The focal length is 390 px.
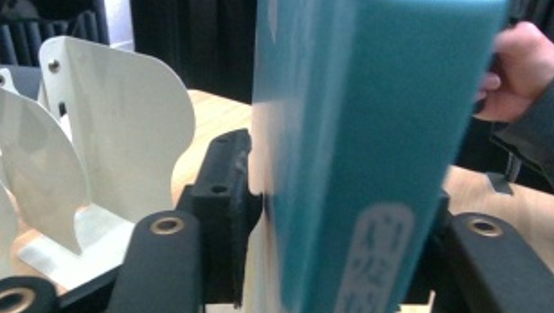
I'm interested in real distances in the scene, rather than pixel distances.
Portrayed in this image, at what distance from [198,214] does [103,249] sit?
0.311m

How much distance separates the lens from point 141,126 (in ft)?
1.028

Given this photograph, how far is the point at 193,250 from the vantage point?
65 millimetres

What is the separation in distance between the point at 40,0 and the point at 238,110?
1.900 feet

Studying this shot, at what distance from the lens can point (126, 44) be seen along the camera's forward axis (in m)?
2.450

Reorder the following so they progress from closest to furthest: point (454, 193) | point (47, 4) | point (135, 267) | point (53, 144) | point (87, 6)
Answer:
1. point (135, 267)
2. point (53, 144)
3. point (454, 193)
4. point (47, 4)
5. point (87, 6)

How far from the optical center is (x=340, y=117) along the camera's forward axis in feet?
0.134

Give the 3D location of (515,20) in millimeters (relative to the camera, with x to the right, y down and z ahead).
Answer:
(181, -103, 298)

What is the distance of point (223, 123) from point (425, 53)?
55.1 cm

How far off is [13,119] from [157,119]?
98 millimetres

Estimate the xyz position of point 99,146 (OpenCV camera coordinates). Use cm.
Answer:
(-16.1, -0.9, 35.0)

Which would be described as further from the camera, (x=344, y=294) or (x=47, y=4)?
(x=47, y=4)

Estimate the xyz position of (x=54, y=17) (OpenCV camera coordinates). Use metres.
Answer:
(-0.531, -0.333, 0.909)

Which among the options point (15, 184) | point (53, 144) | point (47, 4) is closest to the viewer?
point (53, 144)

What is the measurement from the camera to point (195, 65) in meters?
1.597

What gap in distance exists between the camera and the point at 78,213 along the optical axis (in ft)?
1.257

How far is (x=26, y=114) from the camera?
10.07 inches

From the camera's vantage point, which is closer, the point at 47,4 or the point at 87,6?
the point at 47,4

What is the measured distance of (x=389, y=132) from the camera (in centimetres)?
4.2

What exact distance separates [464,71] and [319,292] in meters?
0.033

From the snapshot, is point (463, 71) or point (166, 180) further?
point (166, 180)

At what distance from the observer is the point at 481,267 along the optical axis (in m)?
0.062

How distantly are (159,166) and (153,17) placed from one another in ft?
4.307
